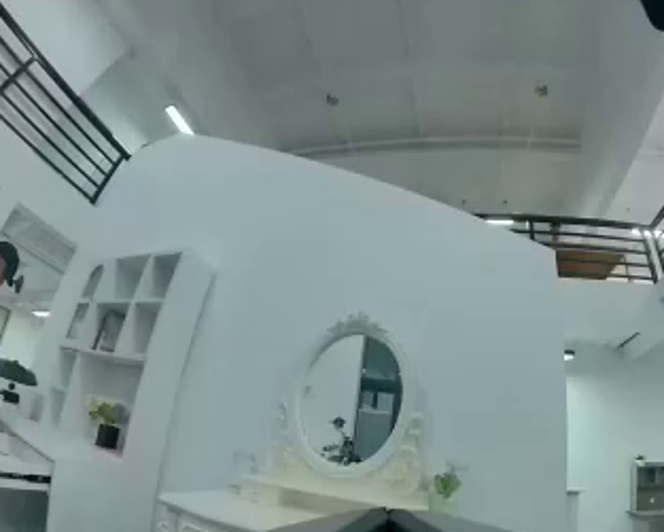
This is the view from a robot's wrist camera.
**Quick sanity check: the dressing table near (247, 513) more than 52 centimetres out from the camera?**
yep

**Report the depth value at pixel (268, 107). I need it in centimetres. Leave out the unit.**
527.8

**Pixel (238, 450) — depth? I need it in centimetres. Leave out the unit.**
127.0

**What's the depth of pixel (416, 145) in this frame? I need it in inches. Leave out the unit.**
207.9

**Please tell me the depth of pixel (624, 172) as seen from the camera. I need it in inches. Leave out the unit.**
144.5

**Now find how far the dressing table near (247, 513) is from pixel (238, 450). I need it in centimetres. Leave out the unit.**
44.1

